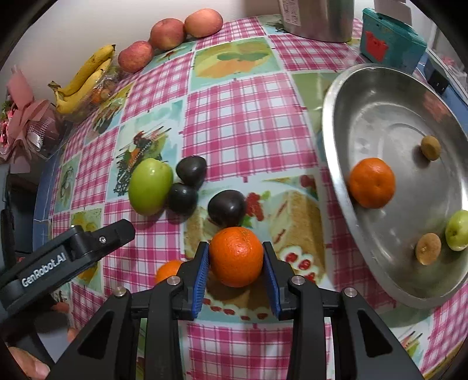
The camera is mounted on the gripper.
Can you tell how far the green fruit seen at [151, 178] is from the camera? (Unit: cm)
13.2
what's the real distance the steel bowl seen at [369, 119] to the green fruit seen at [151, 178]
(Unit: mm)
206
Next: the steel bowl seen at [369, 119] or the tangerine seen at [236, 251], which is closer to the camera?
tangerine
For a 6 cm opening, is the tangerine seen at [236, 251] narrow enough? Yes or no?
yes
